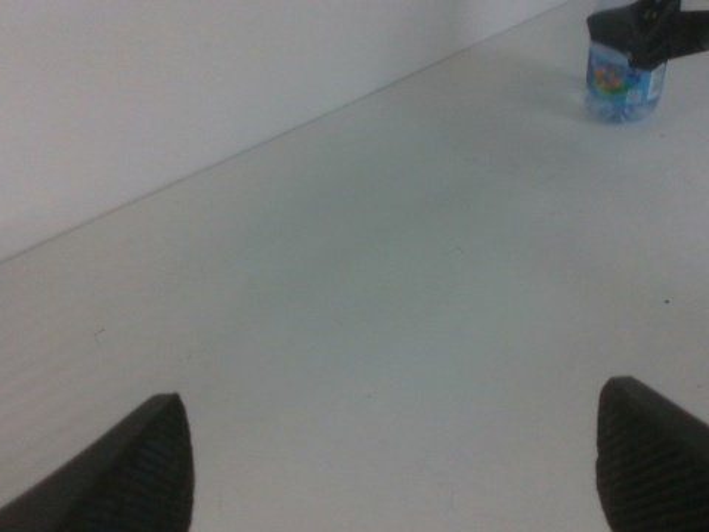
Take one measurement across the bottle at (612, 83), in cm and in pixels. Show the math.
True size ≈ 6.4 cm
Endpoints: (587, 78), (659, 94)
Size in the image = sqrt((659 - 587)^2 + (94 - 78)^2) = 74 px
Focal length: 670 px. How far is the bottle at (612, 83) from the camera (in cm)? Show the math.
Distance from the camera = focal length * true size / size in the image = 670 * 6.4 / 74 = 57.9 cm
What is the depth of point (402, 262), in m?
0.525
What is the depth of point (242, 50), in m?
0.557
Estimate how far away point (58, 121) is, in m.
0.509
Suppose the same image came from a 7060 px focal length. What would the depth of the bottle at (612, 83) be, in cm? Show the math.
Distance from the camera = focal length * true size / size in the image = 7060 * 6.4 / 74 = 610.6 cm
